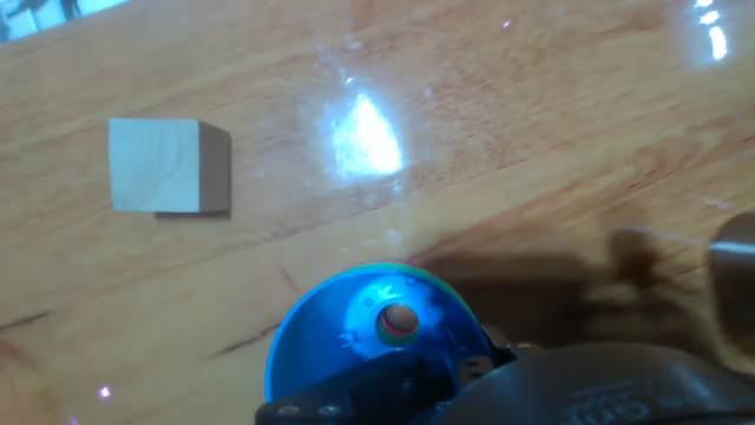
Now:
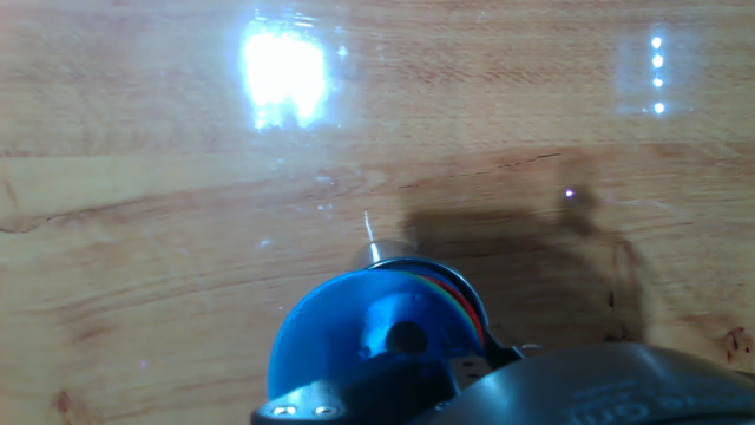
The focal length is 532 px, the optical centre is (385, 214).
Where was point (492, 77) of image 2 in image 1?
out of view
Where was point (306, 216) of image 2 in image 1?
[635, 212]
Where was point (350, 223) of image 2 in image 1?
[692, 206]
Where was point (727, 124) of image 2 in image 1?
out of view
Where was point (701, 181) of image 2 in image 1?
out of view
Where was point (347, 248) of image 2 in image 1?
[700, 236]
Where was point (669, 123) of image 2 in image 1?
out of view
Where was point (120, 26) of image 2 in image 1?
[368, 53]
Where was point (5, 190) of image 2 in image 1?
[281, 279]
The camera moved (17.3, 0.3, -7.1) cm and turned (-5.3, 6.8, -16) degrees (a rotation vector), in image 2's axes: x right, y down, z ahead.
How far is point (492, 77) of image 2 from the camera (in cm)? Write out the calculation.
Match in image 1: out of view, so can't triangulate
Estimated depth ≈ 40.7 cm
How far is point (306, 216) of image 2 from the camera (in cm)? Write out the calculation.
Match in image 1: (635, 212)
Lens distortion: small
With the camera's turn undone = (635, 212) rotated by (5.3, -6.8, 16) degrees = (560, 222)
Parallax in x = 560 - 306 = 254 px
Pixels from centre = 560 - 385 = 175 px
Depth = (focal length · move right - pixels from centre · move ahead) / parallax = (532 · 17.3 - 175 · (-7.1)) / 254 = (9203.6 - (-1242.5)) / 254 = 10446.1 / 254 = 41.1 cm
